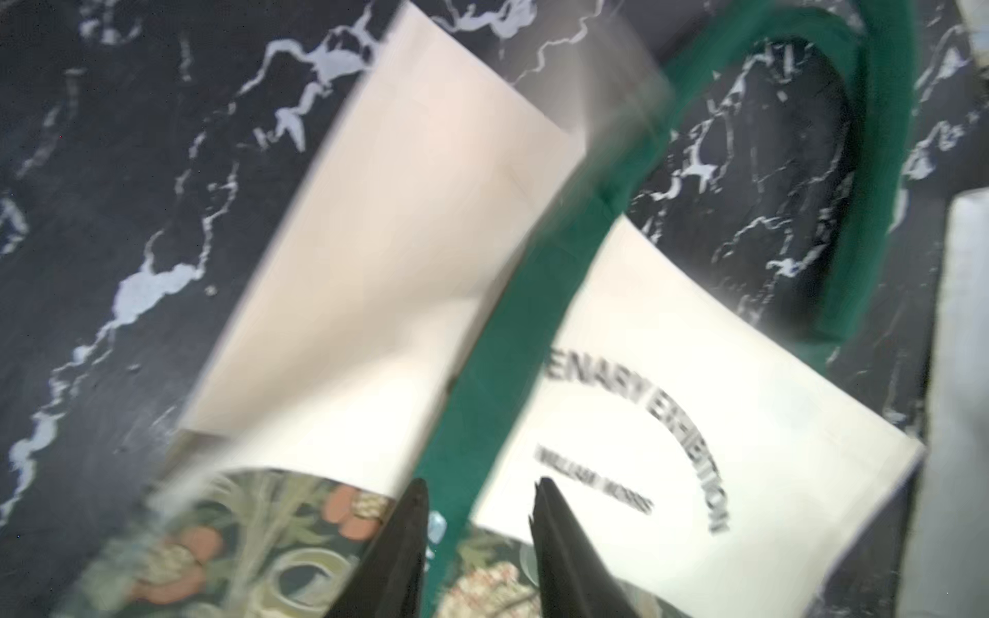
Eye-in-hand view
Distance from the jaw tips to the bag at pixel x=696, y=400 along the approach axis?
7.8 cm

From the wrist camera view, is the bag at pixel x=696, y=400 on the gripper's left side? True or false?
false

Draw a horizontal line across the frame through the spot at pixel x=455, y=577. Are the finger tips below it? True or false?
false

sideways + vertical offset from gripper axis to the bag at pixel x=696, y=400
right 11.2 cm, down 3.7 cm

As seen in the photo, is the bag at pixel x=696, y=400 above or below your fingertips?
above

